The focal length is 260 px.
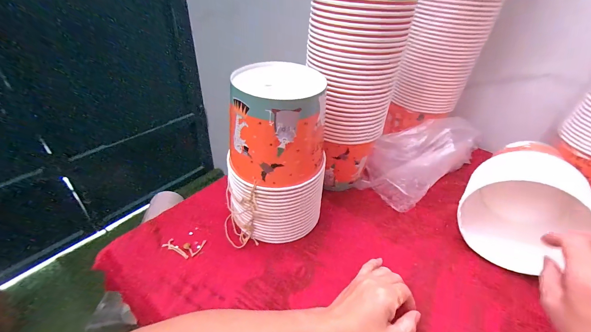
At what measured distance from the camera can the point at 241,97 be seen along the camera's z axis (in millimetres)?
328

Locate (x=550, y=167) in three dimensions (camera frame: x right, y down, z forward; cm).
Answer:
(43.5, 0.2, 44.8)

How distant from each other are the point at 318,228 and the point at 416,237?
176mm

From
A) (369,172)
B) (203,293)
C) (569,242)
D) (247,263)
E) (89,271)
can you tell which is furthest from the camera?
(369,172)

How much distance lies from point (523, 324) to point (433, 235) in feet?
0.53

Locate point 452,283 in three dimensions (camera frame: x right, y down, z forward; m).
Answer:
(0.247, 0.185, 0.414)

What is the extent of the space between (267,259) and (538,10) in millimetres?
793

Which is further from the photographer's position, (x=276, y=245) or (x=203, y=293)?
(x=276, y=245)

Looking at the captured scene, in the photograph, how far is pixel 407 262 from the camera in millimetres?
435

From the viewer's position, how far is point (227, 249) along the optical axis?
17.47 inches

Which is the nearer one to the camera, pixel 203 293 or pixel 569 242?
pixel 569 242

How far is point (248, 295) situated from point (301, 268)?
0.09 m

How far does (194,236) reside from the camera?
0.46 m

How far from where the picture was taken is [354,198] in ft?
1.79

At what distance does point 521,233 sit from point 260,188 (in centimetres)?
41.7

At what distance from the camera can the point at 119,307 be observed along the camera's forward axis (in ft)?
1.20

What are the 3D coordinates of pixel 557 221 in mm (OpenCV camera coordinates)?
(386, 81, 387)

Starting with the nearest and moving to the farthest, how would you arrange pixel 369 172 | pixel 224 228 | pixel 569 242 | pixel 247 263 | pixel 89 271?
pixel 569 242
pixel 89 271
pixel 247 263
pixel 224 228
pixel 369 172

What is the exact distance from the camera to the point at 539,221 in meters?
0.40

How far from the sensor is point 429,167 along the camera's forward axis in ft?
1.63

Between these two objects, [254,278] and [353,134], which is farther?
[353,134]

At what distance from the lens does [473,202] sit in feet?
1.46

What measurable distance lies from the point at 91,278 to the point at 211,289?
0.15 metres
